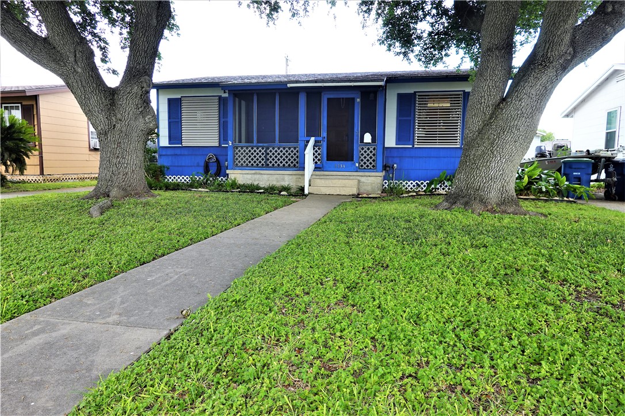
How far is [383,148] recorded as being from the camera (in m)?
11.5

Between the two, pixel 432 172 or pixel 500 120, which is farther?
pixel 432 172

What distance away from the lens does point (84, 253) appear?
4078 mm

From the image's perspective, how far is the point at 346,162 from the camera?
11375 millimetres

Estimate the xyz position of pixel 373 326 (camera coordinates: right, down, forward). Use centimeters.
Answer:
(39, 75, 238)

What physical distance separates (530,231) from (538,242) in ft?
2.16

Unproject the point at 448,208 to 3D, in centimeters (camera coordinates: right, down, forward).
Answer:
(237, 1, 655)

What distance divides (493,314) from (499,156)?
438cm

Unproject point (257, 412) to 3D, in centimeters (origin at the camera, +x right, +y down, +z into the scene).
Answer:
(-24, 90, 166)

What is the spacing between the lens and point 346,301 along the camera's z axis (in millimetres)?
2799

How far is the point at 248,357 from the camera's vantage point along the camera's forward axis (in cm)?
205

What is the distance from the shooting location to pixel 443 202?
6836 millimetres

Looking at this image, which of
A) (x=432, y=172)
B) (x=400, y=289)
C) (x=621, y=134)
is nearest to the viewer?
(x=400, y=289)

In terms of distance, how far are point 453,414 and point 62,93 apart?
1845 cm

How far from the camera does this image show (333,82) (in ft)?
35.0

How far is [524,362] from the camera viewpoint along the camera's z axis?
2068 mm

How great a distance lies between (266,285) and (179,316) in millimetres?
723

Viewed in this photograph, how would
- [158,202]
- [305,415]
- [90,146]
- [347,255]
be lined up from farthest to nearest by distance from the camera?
[90,146]
[158,202]
[347,255]
[305,415]

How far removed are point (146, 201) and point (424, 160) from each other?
309 inches

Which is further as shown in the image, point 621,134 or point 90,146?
point 90,146

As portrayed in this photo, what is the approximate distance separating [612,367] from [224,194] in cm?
896

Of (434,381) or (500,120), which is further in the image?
(500,120)

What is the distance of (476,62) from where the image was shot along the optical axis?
9500mm
